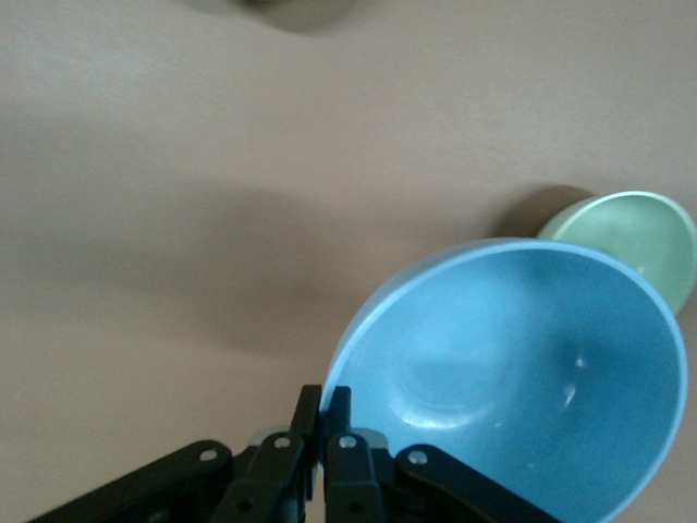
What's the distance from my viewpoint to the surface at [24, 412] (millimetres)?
360 mm
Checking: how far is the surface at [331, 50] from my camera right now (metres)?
0.307 m
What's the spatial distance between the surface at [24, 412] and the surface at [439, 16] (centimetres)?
46.7 cm
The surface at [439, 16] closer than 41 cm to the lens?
Yes
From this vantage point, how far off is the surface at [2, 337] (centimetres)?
34.0 cm
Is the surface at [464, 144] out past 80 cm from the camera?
No
